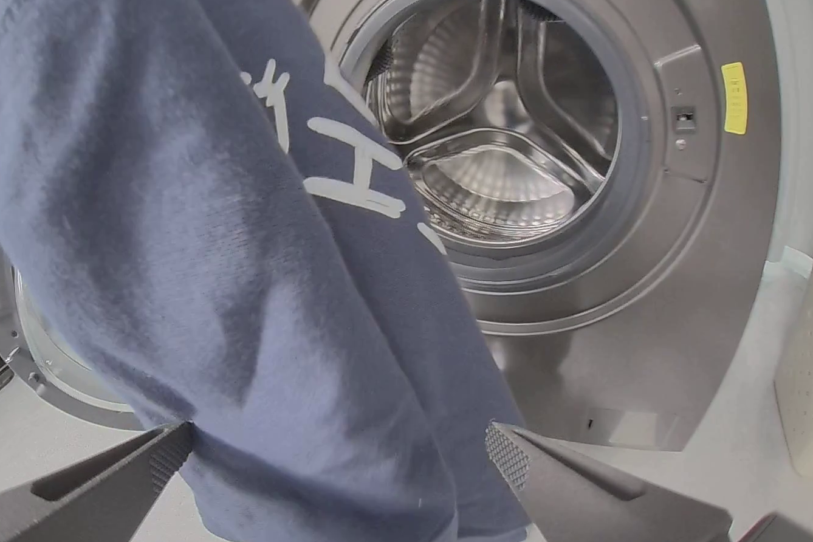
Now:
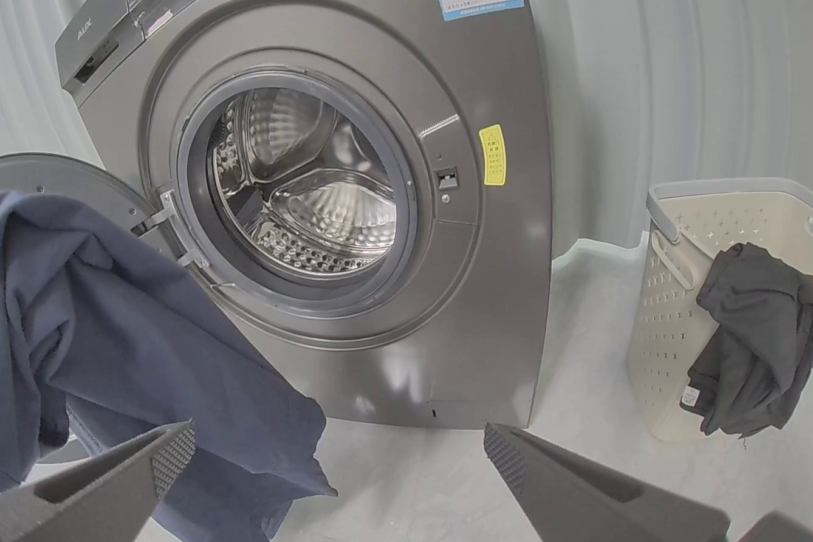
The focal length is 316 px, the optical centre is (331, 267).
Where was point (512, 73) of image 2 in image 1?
[746, 11]
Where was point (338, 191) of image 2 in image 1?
[483, 159]
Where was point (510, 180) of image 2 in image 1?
[749, 130]
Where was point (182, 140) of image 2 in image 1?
[346, 55]
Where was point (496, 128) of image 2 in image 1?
[737, 66]
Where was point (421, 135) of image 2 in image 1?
[658, 63]
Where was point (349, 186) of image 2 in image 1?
[499, 152]
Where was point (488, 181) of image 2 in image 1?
[729, 127]
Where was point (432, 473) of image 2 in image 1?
hidden
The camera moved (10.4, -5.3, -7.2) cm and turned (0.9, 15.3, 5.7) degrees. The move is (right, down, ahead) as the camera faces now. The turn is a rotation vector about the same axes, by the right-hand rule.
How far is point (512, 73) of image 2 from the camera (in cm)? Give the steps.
In image 1: (746, 11)
Lens distortion: too large to triangulate
Estimated depth ≈ 21.2 cm
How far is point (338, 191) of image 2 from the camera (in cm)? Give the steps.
In image 1: (483, 159)
Lens distortion: too large to triangulate
Estimated depth ≈ 66.1 cm
